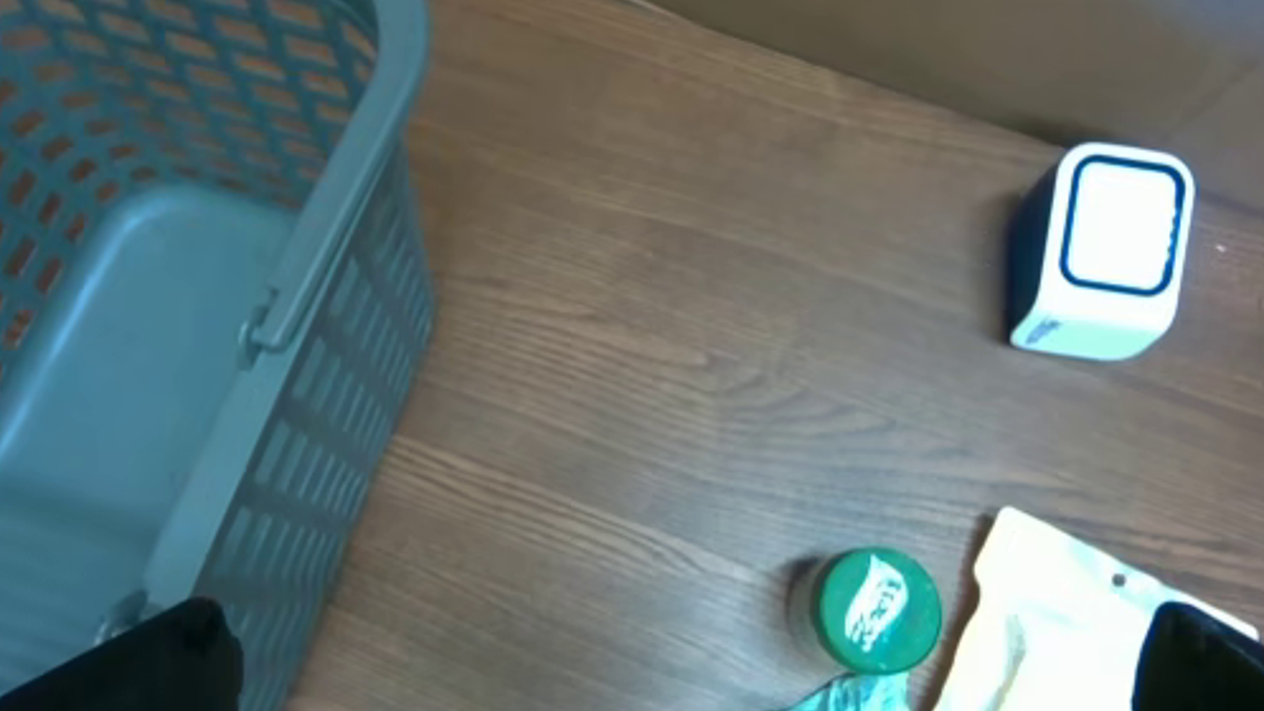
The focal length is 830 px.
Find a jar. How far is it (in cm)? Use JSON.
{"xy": [864, 603], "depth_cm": 43.4}
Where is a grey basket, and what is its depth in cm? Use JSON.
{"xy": [135, 298], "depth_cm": 53.2}
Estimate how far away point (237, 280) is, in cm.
53.9
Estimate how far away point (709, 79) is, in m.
0.629
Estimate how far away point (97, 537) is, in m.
0.489
